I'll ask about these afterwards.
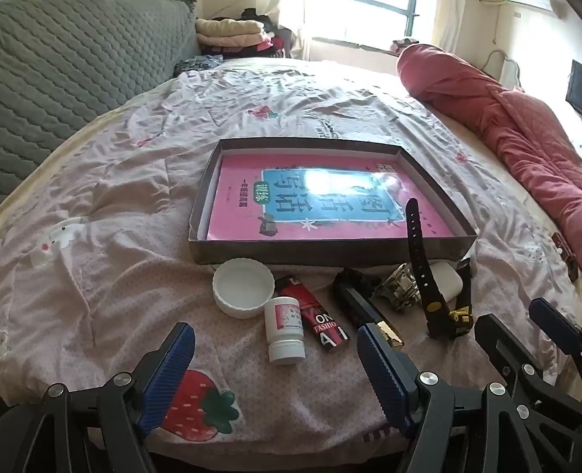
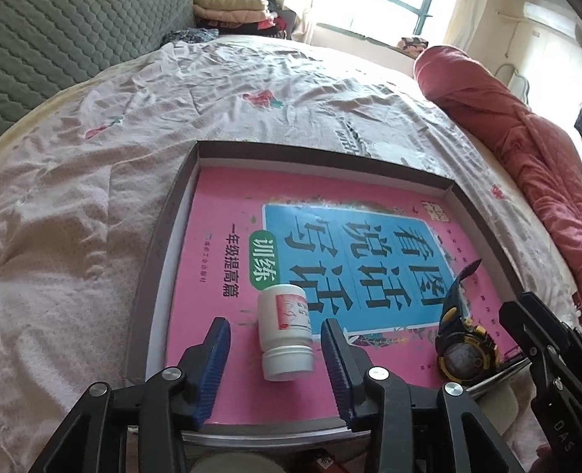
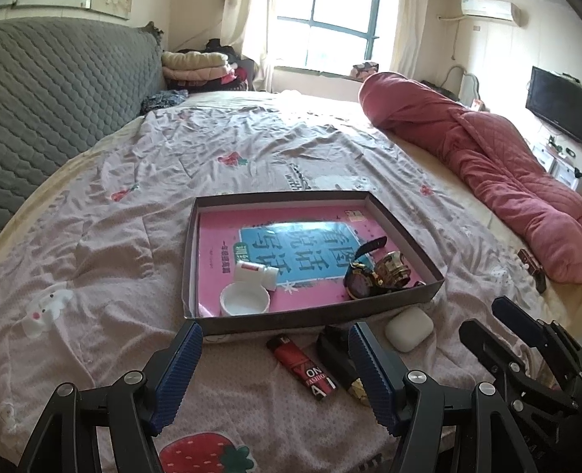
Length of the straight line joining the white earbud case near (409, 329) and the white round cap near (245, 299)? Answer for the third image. Approx. 18.4cm
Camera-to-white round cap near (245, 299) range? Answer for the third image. Approx. 25.2cm
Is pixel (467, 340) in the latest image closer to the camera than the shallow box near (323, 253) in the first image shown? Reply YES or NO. YES
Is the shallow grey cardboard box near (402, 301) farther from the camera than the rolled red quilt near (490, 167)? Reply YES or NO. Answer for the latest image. NO
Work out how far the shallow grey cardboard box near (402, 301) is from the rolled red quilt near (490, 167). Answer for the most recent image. Approx. 75.4cm
